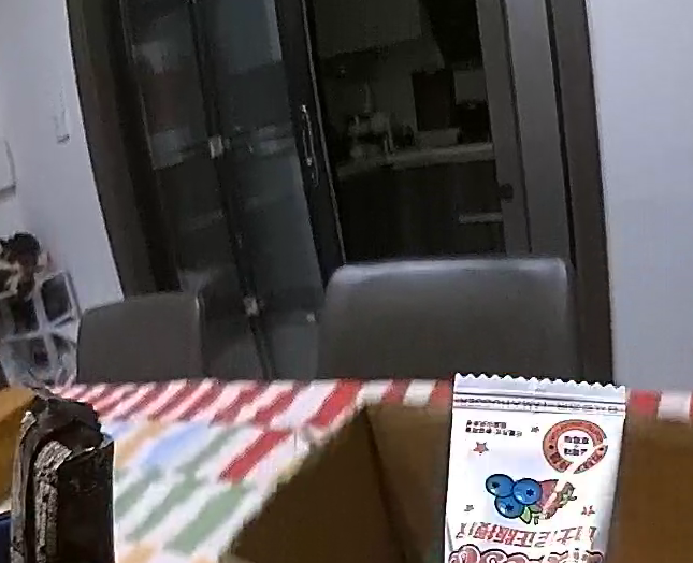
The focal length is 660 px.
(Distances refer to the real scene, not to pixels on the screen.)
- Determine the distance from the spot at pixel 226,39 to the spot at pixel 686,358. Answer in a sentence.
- The vector from the spot at pixel 226,39 to the spot at pixel 686,358 has a length of 5.0 ft.
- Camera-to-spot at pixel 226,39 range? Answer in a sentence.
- In this image, the depth of the spot at pixel 226,39 is roughly 6.1 ft.
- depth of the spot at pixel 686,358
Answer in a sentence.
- From the viewpoint of this photo, the spot at pixel 686,358 is 4.3 ft away.
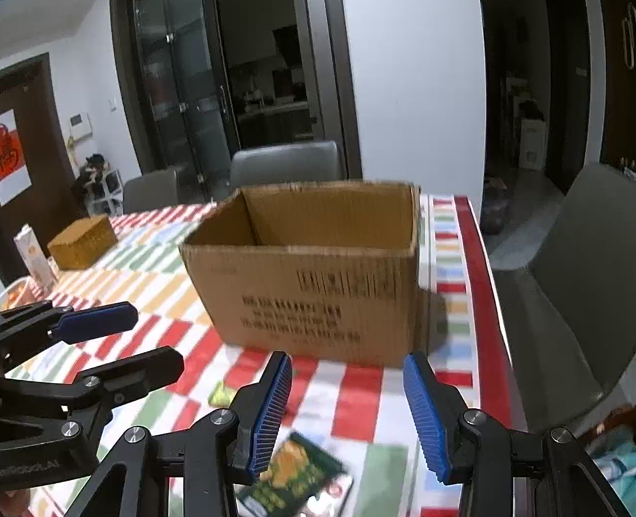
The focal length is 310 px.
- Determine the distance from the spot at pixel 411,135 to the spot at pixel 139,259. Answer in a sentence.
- The vector from the spot at pixel 411,135 to the spot at pixel 139,259 has a length of 4.0 ft.
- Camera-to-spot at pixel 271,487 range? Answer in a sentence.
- In this image, the depth of the spot at pixel 271,487 is roughly 0.6 ft.
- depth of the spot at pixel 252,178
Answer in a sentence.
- From the viewpoint of this photo, the spot at pixel 252,178 is 3.0 ft away.
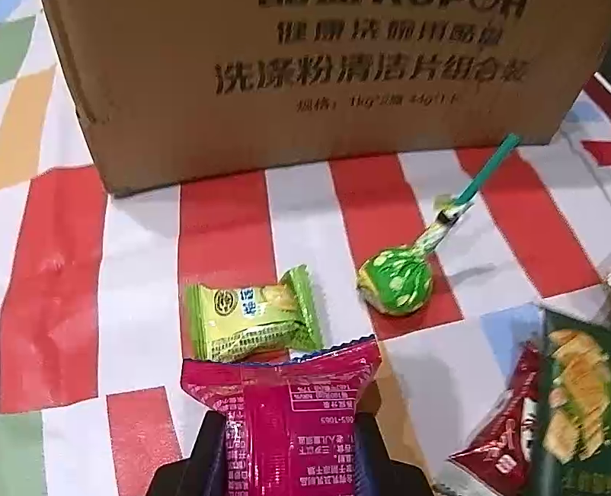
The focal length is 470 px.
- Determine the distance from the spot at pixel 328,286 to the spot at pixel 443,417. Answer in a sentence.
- The vector from the spot at pixel 328,286 to the spot at pixel 443,417 has a length of 0.2 ft.
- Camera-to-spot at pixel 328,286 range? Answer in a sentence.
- In this image, the depth of the spot at pixel 328,286 is roughly 0.6 ft.
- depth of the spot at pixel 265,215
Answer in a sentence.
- From the viewpoint of this photo, the spot at pixel 265,215 is 0.6 ft away.
